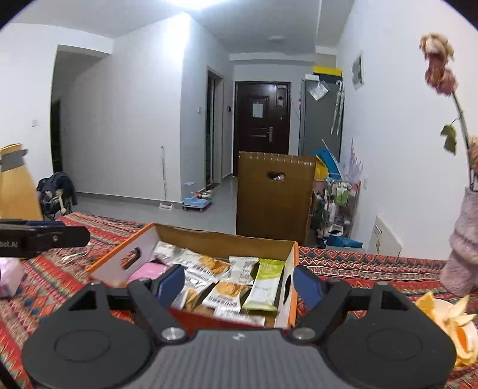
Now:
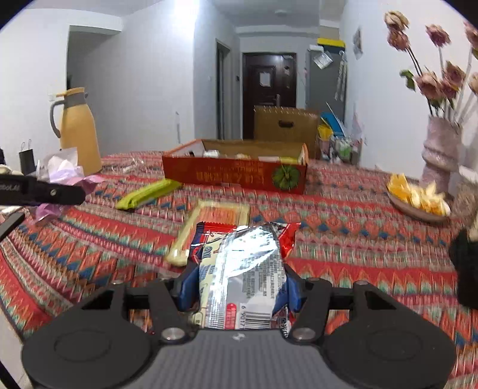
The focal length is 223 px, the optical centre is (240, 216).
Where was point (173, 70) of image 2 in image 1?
[160, 100]
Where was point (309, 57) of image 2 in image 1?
[304, 87]
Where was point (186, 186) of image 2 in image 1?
hidden
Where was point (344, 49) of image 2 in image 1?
[341, 79]
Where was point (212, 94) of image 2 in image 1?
[201, 127]
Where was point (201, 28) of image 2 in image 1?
[192, 55]
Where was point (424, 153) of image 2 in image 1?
[454, 239]
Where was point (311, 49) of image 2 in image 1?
[306, 79]
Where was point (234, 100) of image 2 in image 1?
[225, 132]
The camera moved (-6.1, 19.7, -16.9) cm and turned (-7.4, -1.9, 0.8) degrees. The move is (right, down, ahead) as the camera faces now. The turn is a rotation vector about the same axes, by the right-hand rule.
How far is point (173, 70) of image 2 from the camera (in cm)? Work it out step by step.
Same point in image 1: (160, 100)
Lens distortion: too large to triangulate
Depth ≈ 243.9 cm
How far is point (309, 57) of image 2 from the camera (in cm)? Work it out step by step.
Same point in image 1: (304, 87)
Lens distortion: too large to triangulate
Depth ≈ 233.6 cm
